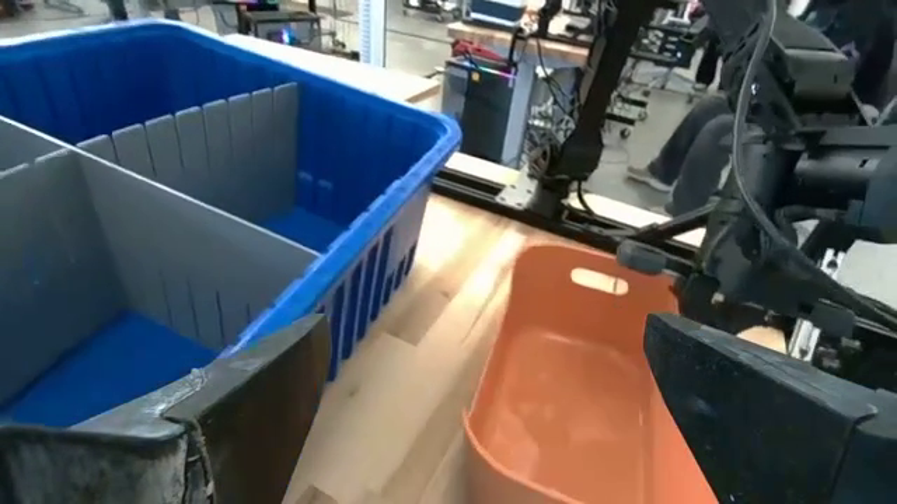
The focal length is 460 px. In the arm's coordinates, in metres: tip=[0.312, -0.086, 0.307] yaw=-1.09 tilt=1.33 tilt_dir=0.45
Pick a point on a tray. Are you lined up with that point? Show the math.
Tray: pixel (561, 378)
Going straight down, the gripper lands: below the picture
Gap right in the picture ≈ 0.148 m
Gap up in the picture ≈ 0.259 m
Picture right, in the arm's axes = (cos(yaw), sin(yaw)) = (cos(-1.09), sin(-1.09)) = (0.462, -0.887)
Picture up, in the arm's axes = (-sin(yaw), cos(yaw)) = (0.887, 0.462)
Move = gap right · picture right + gap up · picture up = 0.148 · (0.462, -0.887) + 0.259 · (0.887, 0.462) = (0.298, -0.012) m
Goal = tip + move = (0.312, -0.086) + (0.298, -0.012) = (0.610, -0.098) m
Distance to move = √(0.298² + (-0.012)²) = 0.298 m
Lined up (within 0.02 m)? 0.298 ≥ 0.02, so no
